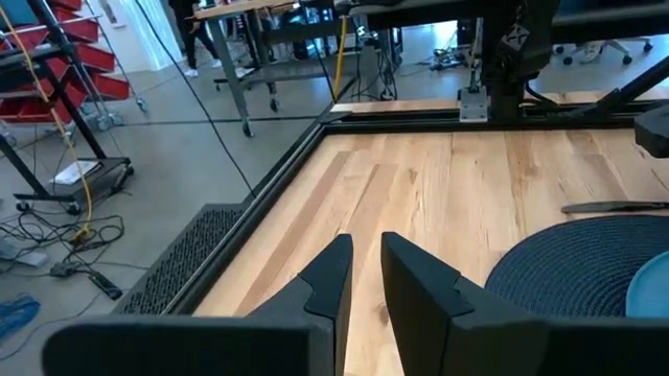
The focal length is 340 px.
Q: Less than 200 millimeters from the camera: is that where the spot at pixel x=397, y=288 is? (Y/N)
A: Y
Q: What's the camera's distance to the spot at pixel x=587, y=79? Report lengths in mm.
A: 2746 millimeters
Q: whats closer to the camera the spot at pixel x=87, y=25 or the spot at pixel x=383, y=142
A: the spot at pixel x=383, y=142
Q: Is it the case that the spot at pixel x=178, y=228 is closer to the camera than the spot at pixel x=624, y=269? (Y/N)
A: N
Q: Estimate the real-world distance between the spot at pixel x=87, y=25 and the spot at pixel x=383, y=142. Report lengths in mm.
A: 4148 millimeters
Q: Find the depth of the spot at pixel x=555, y=345. Report lengths in mm.
A: 34 millimeters
